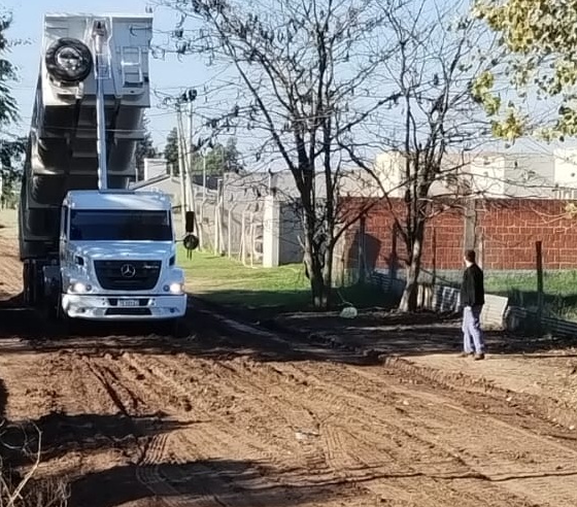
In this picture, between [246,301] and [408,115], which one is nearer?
[408,115]

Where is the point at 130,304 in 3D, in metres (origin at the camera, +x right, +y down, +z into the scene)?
(-2.99, 0.96, 25.60)

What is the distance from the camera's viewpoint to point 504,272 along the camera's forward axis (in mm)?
37698

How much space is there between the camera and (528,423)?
15878mm

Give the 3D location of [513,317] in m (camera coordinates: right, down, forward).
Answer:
(4.14, 1.19, 25.20)

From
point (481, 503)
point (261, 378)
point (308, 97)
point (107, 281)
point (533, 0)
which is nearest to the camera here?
point (481, 503)

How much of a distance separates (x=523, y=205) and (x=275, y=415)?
20.6 metres

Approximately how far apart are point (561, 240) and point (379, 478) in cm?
2891

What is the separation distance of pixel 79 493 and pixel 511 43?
294 inches

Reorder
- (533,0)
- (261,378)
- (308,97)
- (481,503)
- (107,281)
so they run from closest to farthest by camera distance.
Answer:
(481,503) → (533,0) → (261,378) → (107,281) → (308,97)

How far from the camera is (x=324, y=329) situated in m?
27.1

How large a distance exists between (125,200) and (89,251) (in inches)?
53.3

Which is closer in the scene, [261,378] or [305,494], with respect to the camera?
[305,494]

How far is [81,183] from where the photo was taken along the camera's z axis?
28263mm

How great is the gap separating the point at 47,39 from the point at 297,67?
22.4 feet

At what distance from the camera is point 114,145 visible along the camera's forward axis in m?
26.9

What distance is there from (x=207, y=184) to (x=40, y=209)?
45.3 metres

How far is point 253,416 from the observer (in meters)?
16.1

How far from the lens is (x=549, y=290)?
2983cm

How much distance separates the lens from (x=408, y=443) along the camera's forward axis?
14.2 meters

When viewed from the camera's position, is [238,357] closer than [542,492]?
No

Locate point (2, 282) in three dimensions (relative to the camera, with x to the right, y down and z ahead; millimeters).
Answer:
(-10004, 1023, 47132)

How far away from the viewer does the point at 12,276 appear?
50.2 meters
